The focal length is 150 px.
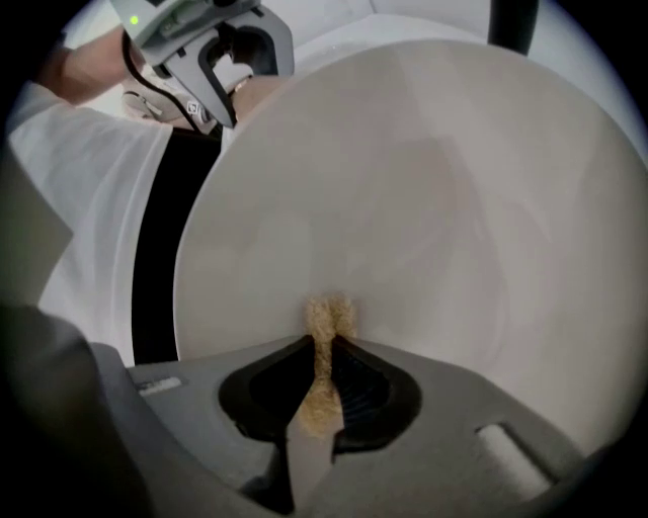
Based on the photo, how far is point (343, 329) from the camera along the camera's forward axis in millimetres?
111

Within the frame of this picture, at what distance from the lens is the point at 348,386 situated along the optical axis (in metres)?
0.079

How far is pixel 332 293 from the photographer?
4.77 inches

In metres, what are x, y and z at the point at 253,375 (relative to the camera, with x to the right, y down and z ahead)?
(-0.029, 0.048, 0.050)

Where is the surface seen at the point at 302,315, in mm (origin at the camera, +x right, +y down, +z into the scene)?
(-20, 50, 129)

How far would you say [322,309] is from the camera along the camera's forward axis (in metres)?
0.114

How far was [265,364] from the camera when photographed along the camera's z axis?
0.199 feet

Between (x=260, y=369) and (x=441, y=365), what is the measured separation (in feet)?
0.268

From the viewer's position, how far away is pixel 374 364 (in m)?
0.063

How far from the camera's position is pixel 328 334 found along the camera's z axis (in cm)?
10.6

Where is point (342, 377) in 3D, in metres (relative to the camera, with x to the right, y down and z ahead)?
(0.012, 0.080, 0.087)

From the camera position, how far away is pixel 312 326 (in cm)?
11.0

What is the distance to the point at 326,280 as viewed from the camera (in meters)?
0.122
